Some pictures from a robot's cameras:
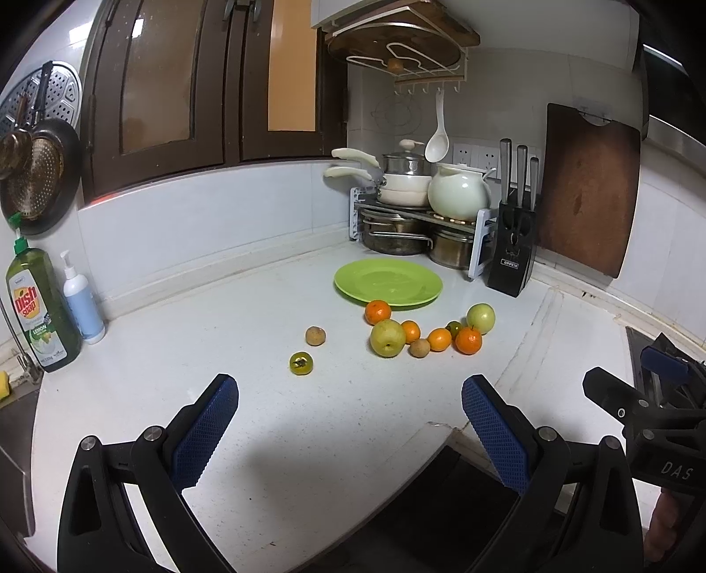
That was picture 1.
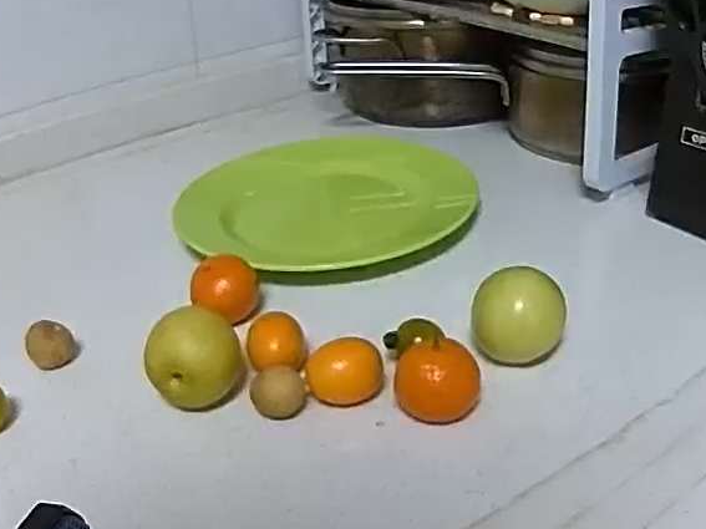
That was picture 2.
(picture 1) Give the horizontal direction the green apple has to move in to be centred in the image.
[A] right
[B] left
[B] left
